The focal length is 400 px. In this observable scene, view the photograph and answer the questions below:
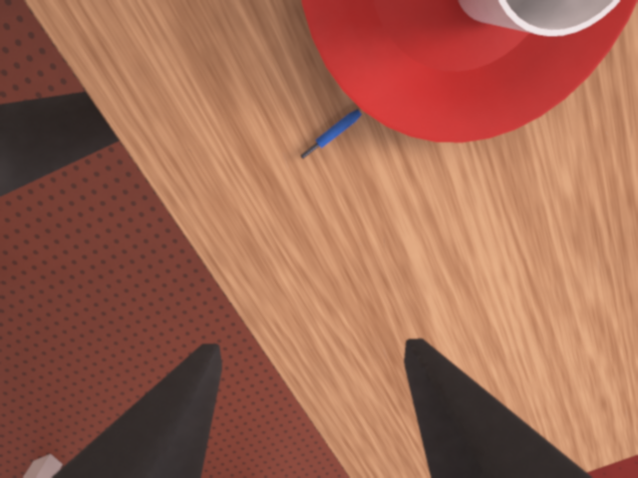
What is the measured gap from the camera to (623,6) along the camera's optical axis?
28.6cm

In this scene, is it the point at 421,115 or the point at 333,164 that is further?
the point at 333,164

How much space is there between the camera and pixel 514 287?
0.41 meters

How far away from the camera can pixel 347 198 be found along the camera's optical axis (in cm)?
35.6

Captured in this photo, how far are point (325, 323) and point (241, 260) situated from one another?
0.358 ft

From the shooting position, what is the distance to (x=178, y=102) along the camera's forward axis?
0.31 meters

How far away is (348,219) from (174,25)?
20.5cm

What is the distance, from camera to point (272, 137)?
0.33 meters

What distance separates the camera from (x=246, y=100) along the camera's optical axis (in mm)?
316

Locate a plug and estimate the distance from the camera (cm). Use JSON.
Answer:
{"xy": [334, 131], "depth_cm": 32.2}

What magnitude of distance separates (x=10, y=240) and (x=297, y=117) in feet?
4.32

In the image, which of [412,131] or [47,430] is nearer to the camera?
[412,131]

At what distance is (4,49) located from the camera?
3.372 feet

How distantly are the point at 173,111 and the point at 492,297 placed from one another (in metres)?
0.35

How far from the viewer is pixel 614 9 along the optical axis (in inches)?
11.36

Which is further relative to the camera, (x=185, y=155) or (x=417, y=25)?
(x=185, y=155)

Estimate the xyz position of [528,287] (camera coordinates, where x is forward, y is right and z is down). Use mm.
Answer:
(408, 215, 49)

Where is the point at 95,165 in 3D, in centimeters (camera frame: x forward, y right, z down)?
(116.3, -65.3, -21.4)
